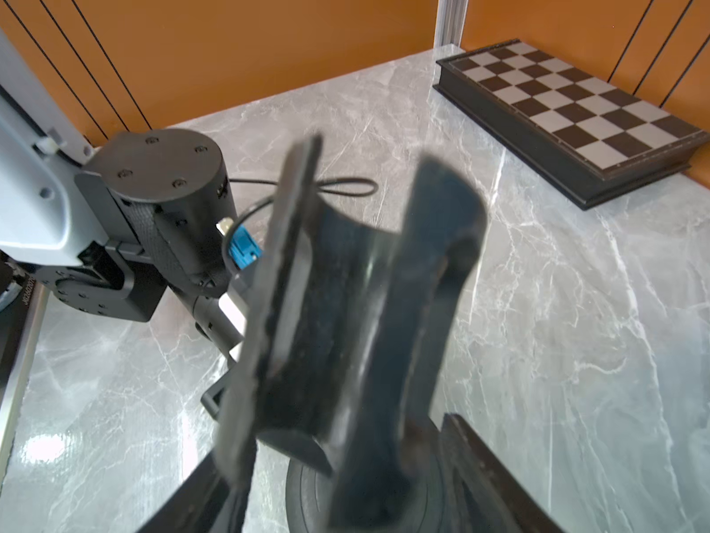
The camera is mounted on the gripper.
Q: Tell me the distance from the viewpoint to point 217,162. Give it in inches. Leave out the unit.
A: 6.3
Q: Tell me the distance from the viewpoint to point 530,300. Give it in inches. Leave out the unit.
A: 10.8
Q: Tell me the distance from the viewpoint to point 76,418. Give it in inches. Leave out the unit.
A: 9.5
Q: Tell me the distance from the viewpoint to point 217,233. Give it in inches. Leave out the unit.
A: 6.8
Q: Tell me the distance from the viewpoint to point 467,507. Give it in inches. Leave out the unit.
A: 3.2
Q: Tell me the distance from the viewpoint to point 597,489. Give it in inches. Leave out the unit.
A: 7.8
